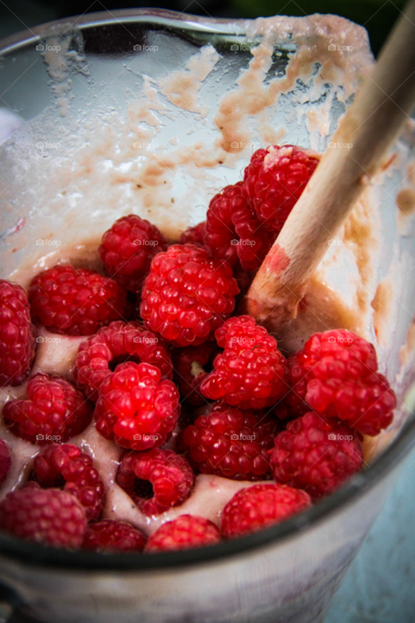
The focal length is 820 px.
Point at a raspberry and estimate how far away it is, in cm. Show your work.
Pixel: (345, 381)
Endpoints: (308, 340), (386, 426)
Span in pixels = √((386 − 308)² + (426 − 340)²) = 116 px
Physical span ≈ 2.3 cm
Depth = focal length × physical span / span in pixels = 820 × 2.3 / 116 = 16.3 cm
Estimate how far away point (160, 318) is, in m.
0.181
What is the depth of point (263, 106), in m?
0.203
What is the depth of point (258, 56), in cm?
19.6
